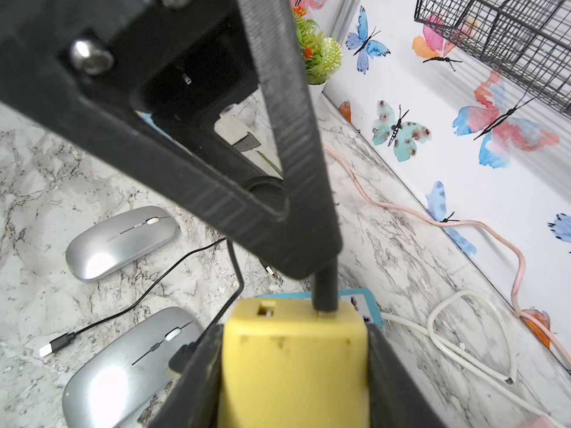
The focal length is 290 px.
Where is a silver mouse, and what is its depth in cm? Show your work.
Position in the image: (136, 231)
Edges: (108, 218), (131, 260)
Size in pixels = √((131 - 108)² + (260 - 218)²) = 48 px
Actual size ≈ 5.5 cm
Distance from the camera = focal length × actual size / size in pixels = 290 × 5.5 / 48 = 33.2 cm
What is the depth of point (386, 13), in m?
0.63
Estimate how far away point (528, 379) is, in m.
0.39
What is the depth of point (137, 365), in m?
0.25
